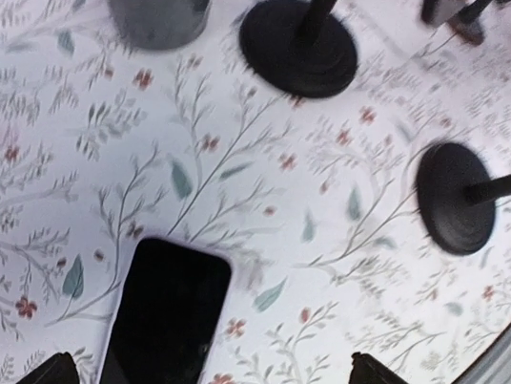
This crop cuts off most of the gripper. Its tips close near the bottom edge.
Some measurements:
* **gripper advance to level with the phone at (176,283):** 11.7 cm
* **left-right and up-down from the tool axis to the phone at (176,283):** left by 2.4 cm, then down by 5.3 cm
